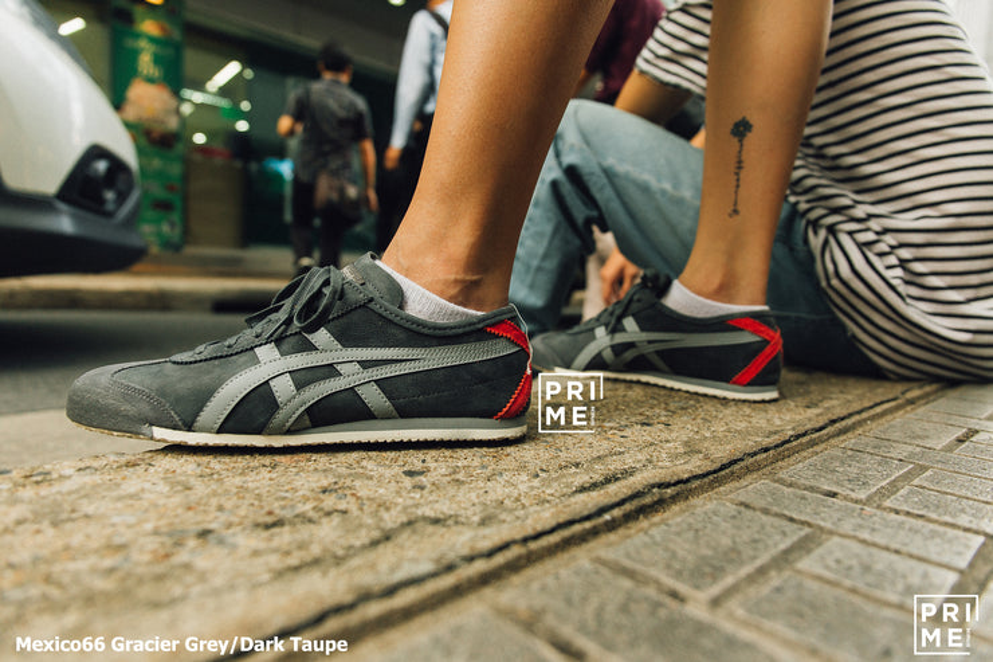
Prompt: Determine the distance from the white ankle sock seen at <428, 301> to the blue jeans seen at <652, 230>. [cm] Reply in plain English.
Response: The estimated distance from the blue jeans seen at <652, 230> to the white ankle sock seen at <428, 301> is 37.8 cm.

Prompt: Can you measure the grey sneaker seen at <324, 376> to the shoe toe cap seen at <117, 404>? [cm] Reply in plain English.
Response: Measured in 3D, the distance from the grey sneaker seen at <324, 376> to the shoe toe cap seen at <117, 404> is 11.5 cm.

Prompt: The shoe toe cap seen at <117, 404> or the blue jeans: which one is nearer the camera? Reply in plain English.
Response: Of the shoe toe cap seen at <117, 404> and the blue jeans, the shallower in depth is the shoe toe cap.

Prompt: From where this photo was taken, how far away is the sneaker sole seen at <354, 433>? [cm] Reply in plain English.
Response: In camera coordinates, the sneaker sole seen at <354, 433> has a depth of 41.2 cm.

Prompt: What's the distance to the grey sneaker seen at <324, 376> from the camera position? [cm] Reply in plain English.
Response: From where the picture was taken, the grey sneaker seen at <324, 376> is about 40.7 cm away.

Prompt: Range to the surface at <729, 8>? [cm] Reply in plain English.
Response: From the viewpoint of this photo, the surface at <729, 8> is 51.8 cm away.

Prompt: Quick one: depth of the white ankle sock seen at <428, 301>? [cm] Reply in plain English.
Response: The estimated depth of the white ankle sock seen at <428, 301> from the camera is 42.2 cm.

Prompt: What's the depth to the surface at <373, 316>? [cm] Reply in plain English.
Response: The distance from the camera to the surface at <373, 316> is 41.5 cm.

